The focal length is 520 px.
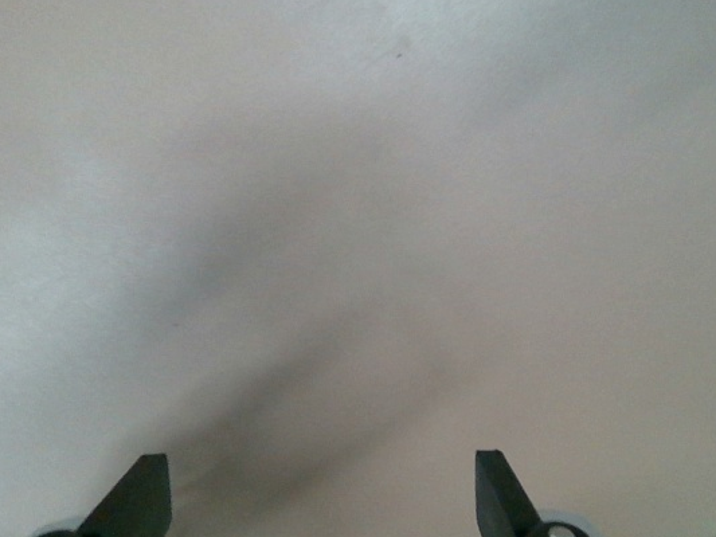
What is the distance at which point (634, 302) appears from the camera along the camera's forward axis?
0.39 m

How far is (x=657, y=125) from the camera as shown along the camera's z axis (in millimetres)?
344

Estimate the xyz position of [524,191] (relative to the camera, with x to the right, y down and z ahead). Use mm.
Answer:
(115, -53, 357)

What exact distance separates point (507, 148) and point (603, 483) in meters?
0.31

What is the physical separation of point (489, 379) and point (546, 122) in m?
0.20

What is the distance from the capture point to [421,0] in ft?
1.03

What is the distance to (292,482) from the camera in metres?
0.44

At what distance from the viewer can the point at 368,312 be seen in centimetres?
38.6

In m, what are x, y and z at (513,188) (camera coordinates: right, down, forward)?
(0.107, -0.055, 0.356)

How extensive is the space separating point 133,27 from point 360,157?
0.526 feet

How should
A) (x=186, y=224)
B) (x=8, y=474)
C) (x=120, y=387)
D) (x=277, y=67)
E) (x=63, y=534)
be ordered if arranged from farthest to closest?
(x=8, y=474) → (x=120, y=387) → (x=186, y=224) → (x=277, y=67) → (x=63, y=534)

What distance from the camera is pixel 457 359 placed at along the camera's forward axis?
402mm

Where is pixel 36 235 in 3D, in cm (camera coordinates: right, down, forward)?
(-22.3, -2.3, 35.8)

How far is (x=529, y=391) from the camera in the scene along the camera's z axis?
0.41 meters

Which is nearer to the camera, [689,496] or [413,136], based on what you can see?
[413,136]

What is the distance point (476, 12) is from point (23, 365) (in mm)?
409

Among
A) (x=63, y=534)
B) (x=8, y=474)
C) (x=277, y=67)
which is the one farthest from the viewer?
(x=8, y=474)

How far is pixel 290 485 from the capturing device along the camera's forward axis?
1.444 feet

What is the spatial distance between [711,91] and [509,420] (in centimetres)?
27.7

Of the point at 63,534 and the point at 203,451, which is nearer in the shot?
the point at 63,534

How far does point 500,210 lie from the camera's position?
36.1cm

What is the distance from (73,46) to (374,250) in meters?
0.23

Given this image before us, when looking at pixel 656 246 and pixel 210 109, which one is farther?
pixel 656 246
